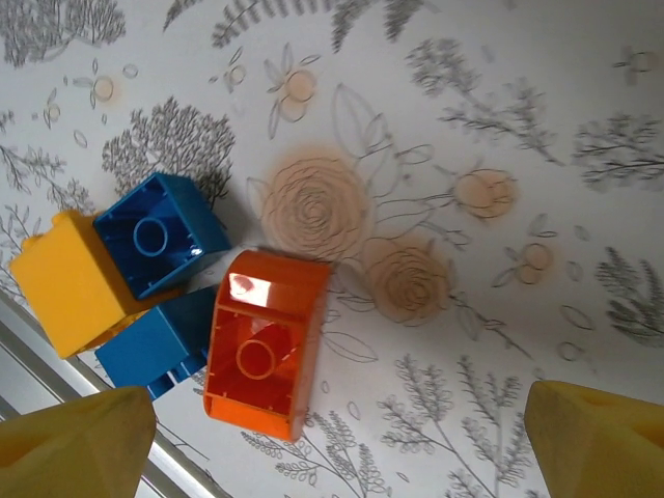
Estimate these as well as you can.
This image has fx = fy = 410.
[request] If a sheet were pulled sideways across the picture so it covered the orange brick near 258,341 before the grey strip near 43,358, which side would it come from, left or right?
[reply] Right.
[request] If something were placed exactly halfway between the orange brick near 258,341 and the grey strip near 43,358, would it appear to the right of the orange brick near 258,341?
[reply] No.
